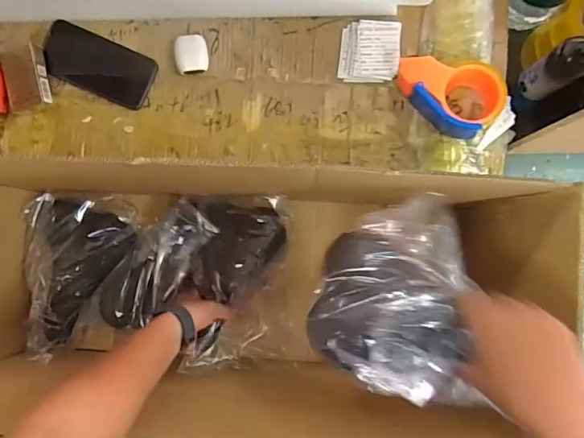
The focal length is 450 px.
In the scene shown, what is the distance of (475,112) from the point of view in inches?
24.83

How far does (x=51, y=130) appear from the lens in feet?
2.17

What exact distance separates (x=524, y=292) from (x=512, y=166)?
0.803 ft

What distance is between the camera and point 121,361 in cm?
49.0

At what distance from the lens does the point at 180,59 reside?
0.64m

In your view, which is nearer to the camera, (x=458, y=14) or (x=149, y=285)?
(x=458, y=14)

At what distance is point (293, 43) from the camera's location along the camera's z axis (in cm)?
66.7

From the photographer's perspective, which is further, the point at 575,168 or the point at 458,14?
the point at 575,168

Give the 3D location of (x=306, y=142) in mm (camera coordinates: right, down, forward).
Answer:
(20, -111, 652)

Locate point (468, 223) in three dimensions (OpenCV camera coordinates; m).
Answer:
(0.318, 0.008, 0.809)

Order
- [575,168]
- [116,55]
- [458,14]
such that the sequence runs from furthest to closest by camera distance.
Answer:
[116,55], [575,168], [458,14]

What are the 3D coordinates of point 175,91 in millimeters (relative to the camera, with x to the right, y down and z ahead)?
(-172, -189, 667)

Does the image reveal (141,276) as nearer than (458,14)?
No

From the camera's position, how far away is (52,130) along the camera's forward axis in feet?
2.17

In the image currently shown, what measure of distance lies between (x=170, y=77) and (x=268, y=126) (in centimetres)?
16.3

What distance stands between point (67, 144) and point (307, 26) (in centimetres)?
39.3

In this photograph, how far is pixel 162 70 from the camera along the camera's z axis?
66.9 centimetres

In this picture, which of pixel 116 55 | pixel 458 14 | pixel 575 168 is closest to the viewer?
pixel 458 14

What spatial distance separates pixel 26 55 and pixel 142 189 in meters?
0.25

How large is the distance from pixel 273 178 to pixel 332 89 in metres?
0.17

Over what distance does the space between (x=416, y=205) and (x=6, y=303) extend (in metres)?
0.67

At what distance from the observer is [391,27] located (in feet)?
2.14

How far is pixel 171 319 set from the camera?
0.59 m
